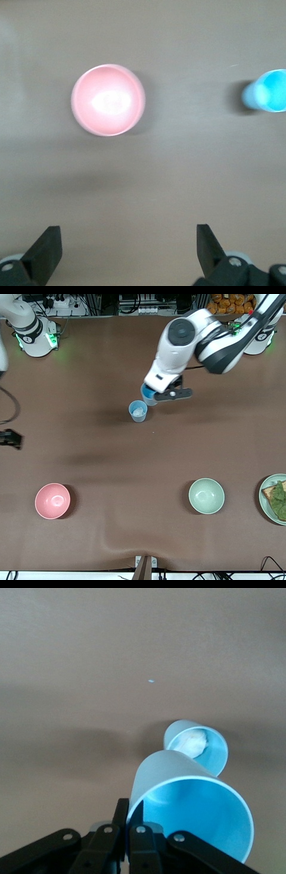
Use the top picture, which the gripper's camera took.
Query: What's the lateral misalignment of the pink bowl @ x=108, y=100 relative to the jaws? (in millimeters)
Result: I'd say 62 millimeters to the left.
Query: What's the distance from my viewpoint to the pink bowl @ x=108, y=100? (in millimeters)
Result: The pink bowl @ x=108, y=100 sits about 484 millimeters away.
